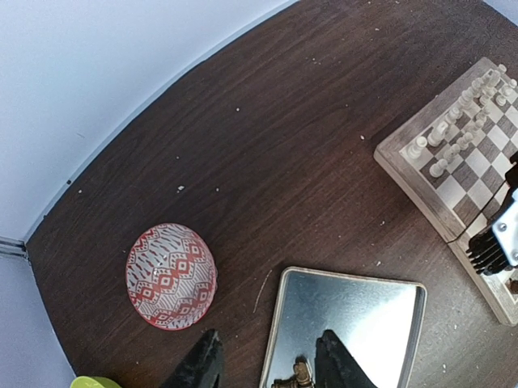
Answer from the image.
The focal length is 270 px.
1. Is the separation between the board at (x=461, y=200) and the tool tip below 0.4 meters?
Yes.
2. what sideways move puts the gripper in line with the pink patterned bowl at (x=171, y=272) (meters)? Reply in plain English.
About 0.122 meters to the left.
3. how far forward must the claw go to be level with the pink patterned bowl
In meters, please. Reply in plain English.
About 0.194 meters.
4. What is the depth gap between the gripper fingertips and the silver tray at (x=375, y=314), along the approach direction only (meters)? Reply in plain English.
0.135 meters.
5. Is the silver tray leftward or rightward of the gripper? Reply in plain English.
That's right.
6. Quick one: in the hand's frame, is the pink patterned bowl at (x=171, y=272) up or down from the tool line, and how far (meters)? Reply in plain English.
Shift 0.128 meters down.
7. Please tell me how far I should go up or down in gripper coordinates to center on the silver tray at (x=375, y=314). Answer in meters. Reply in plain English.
It's 0.142 meters down.
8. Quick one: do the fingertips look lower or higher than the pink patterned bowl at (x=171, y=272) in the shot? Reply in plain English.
The fingertips are lower in the shot.
